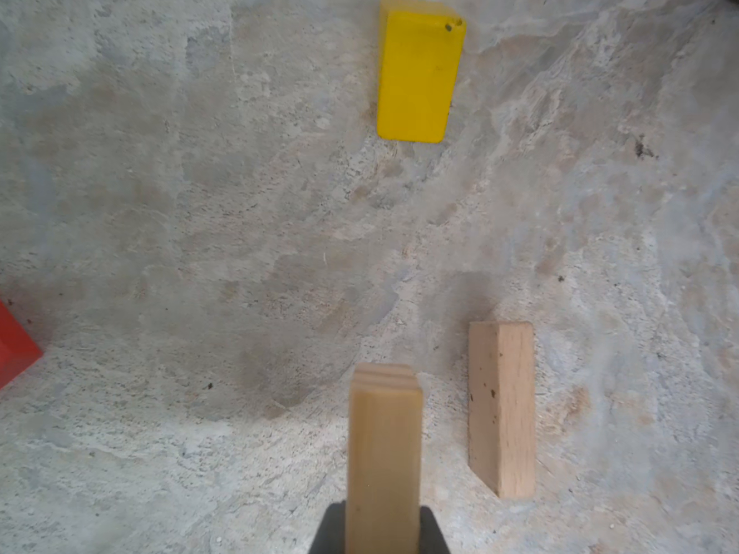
The plain tan block at (502, 409) sits 13.0 centimetres from the camera.
As the crow flies, the spot at pixel (331, 1) to the spot at pixel (40, 465) is 21.1 centimetres.
The spot at pixel (644, 469) is at a depth of 16.6 centimetres.
The distance from the plain tan block at (502, 409) to the spot at pixel (97, 399) is 15.4 centimetres.
The distance from the camera to the spot at pixel (97, 399) comes out to 14.3 centimetres.
